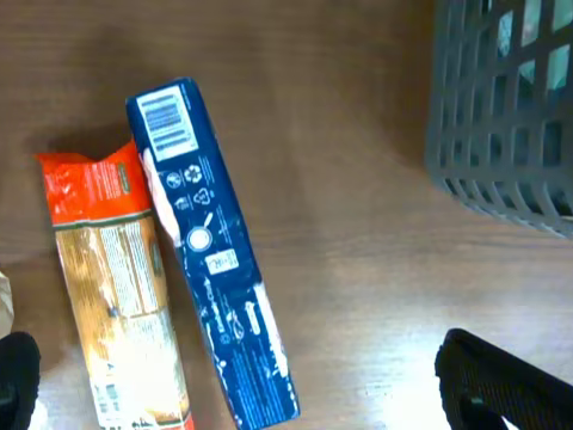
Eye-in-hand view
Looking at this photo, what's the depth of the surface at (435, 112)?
approximately 0.356 meters
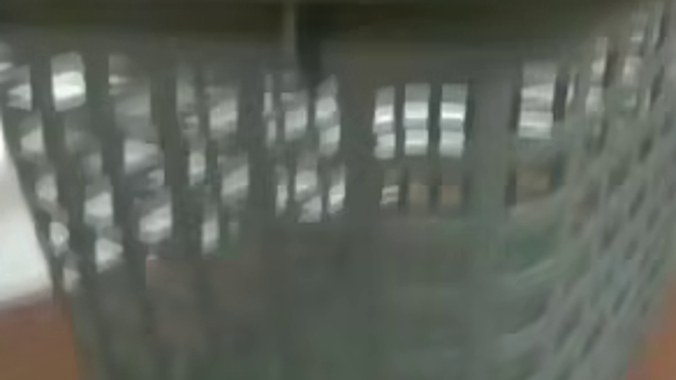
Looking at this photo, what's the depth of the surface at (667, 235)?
approximately 0.386 meters
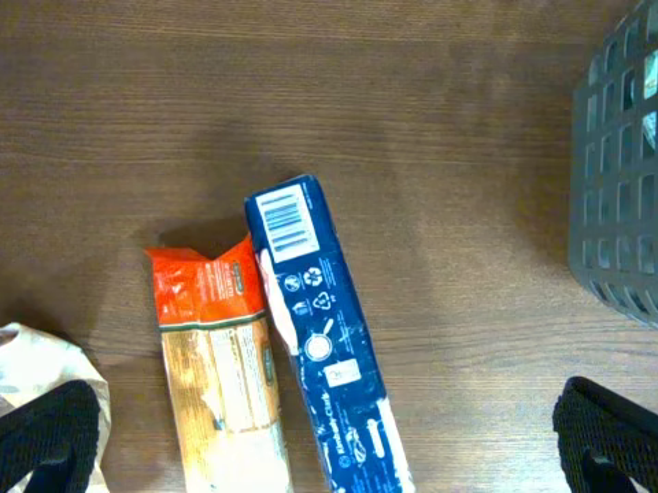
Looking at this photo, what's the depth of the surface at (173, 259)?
approximately 0.338 meters
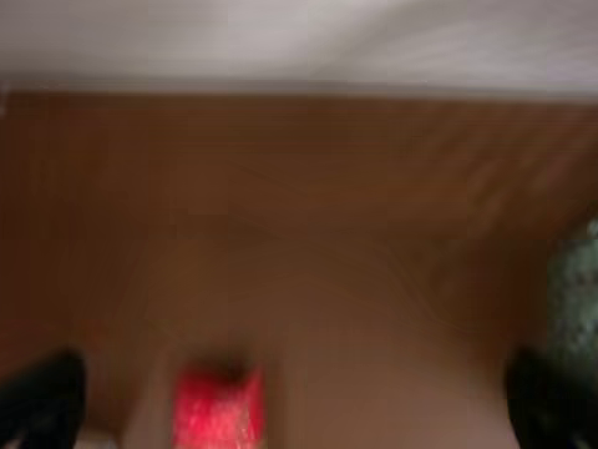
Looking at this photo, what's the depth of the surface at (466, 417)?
approximately 0.374 meters
